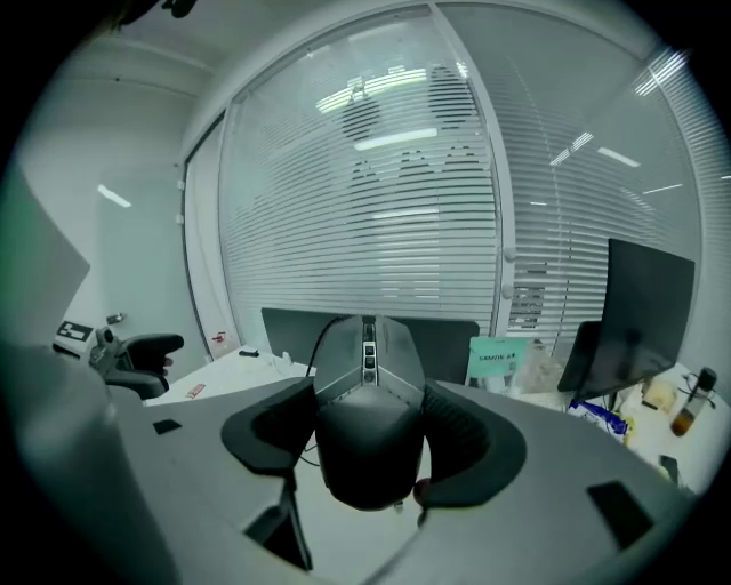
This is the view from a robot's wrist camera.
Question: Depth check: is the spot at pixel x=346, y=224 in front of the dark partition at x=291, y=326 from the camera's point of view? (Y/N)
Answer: Y

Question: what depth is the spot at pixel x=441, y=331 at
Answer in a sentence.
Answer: The range from the camera to the spot at pixel x=441, y=331 is 42.1 centimetres.

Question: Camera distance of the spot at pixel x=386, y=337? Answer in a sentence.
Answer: The depth of the spot at pixel x=386, y=337 is 11.1 centimetres.

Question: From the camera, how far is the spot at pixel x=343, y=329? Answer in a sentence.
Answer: In this image, the depth of the spot at pixel x=343, y=329 is roughly 11.8 centimetres.

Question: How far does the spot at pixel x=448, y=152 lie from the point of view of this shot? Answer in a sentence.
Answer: The camera is separated from the spot at pixel x=448, y=152 by 35.4 centimetres.

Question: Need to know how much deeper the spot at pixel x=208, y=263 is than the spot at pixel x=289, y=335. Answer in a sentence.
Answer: The additional distance from the camera to the spot at pixel x=208, y=263, beyond the spot at pixel x=289, y=335, is 55.3 centimetres.

